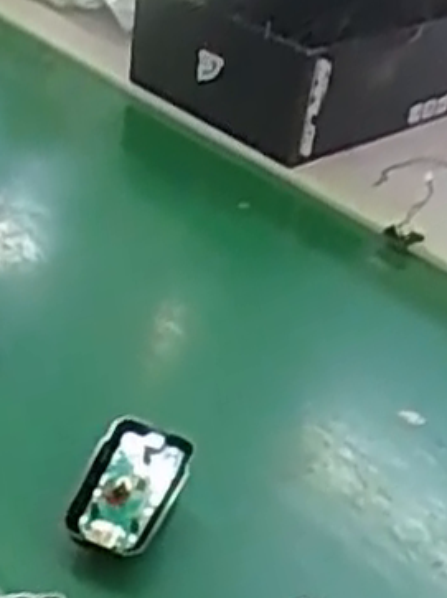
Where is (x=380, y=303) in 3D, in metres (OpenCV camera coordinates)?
(0.109, 0.003, 0.815)

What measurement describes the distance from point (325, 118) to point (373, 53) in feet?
0.208

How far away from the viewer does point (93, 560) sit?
0.534 meters

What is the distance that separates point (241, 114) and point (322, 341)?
202mm

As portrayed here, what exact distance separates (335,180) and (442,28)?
0.565 ft

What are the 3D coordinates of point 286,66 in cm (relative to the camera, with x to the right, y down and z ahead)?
(4.5, -16.8, 86.0)

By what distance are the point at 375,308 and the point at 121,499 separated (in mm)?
334

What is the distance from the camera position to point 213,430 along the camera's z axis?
86.1 cm

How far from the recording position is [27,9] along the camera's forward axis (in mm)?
1135

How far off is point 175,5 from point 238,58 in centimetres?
10.0

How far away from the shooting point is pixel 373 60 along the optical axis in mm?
911

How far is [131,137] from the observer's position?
3.350ft

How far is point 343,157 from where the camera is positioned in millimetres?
939

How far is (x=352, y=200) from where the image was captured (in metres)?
0.861

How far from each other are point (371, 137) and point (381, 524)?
45.1 centimetres

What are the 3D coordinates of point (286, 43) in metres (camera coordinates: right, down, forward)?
(0.045, -0.183, 0.855)

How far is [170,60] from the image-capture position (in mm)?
979

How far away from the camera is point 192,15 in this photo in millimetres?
952
